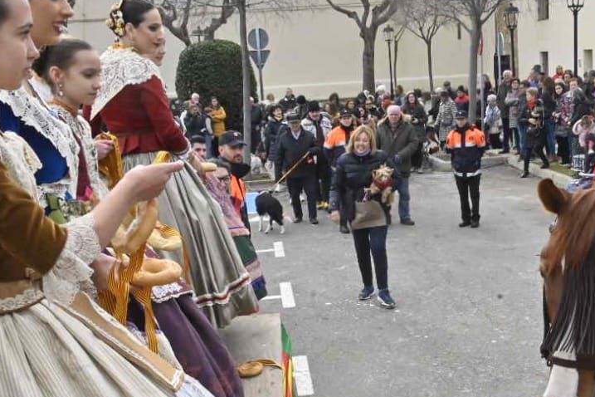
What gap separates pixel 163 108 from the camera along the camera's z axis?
4968 mm

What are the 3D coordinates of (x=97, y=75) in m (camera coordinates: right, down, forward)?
(-0.88, -0.55, 4.40)

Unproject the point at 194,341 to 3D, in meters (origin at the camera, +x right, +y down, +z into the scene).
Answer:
(-0.44, 0.62, 4.14)

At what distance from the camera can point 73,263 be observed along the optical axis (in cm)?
270

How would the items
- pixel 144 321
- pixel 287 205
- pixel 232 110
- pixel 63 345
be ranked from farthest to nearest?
pixel 232 110
pixel 287 205
pixel 144 321
pixel 63 345

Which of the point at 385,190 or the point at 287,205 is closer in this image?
the point at 385,190

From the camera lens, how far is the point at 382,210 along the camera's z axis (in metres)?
10.6

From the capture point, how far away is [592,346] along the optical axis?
2.93 metres

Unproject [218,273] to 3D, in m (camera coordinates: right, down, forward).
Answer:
(-0.43, 0.42, 5.38)

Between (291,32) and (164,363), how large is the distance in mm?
41934

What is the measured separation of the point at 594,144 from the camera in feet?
56.6

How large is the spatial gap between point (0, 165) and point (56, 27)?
1033 mm

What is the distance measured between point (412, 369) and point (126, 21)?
14.2 feet

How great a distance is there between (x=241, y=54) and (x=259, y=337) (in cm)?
2094

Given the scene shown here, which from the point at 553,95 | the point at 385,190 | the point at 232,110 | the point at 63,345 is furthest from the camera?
the point at 232,110

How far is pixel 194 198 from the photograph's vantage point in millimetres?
5336

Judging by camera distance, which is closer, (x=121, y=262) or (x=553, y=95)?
(x=121, y=262)

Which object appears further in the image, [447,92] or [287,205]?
[447,92]

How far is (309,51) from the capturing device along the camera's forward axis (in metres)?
44.2

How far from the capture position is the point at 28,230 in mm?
2563

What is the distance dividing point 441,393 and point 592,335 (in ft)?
15.3

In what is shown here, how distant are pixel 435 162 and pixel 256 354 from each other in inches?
767

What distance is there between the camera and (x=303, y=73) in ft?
145
